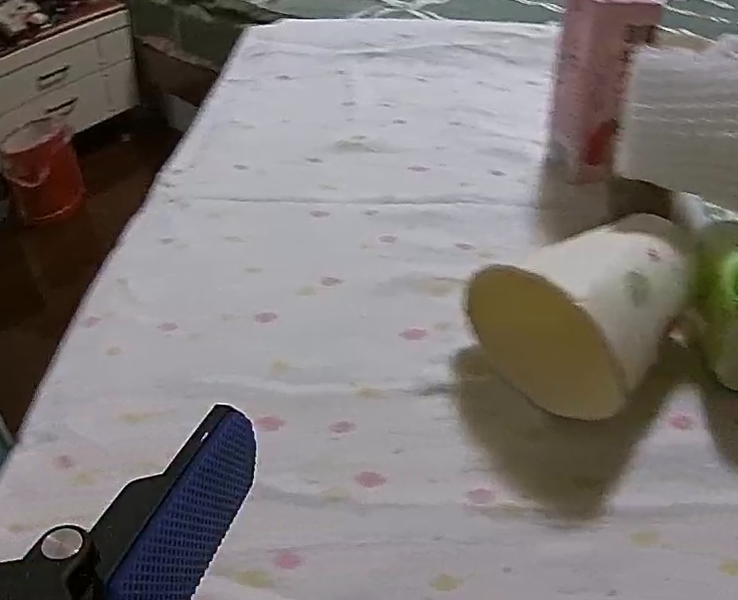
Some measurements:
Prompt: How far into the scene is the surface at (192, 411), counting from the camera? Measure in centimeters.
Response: Approximately 26.7 cm.

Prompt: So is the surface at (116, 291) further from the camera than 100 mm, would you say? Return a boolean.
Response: True

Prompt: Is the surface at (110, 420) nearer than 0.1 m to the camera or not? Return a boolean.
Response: False

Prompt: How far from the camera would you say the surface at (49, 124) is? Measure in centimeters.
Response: It's roughly 170.6 cm from the lens.

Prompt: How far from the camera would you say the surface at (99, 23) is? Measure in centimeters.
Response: The camera is 174.1 cm from the surface at (99, 23).

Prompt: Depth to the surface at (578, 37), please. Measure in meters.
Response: About 0.332 m from the camera.

